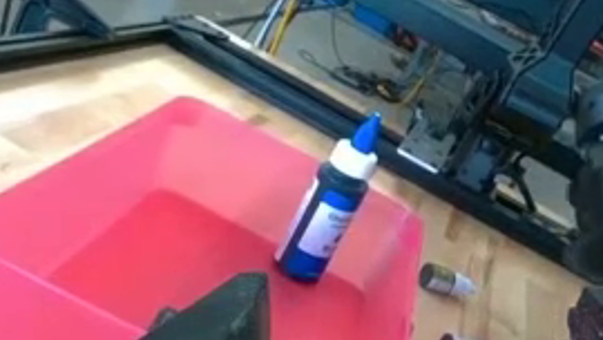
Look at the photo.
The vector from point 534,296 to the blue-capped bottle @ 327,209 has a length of 9 inches.
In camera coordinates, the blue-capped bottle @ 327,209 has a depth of 17 inches.
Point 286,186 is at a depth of 18 inches.
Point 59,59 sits 23 inches from the camera.
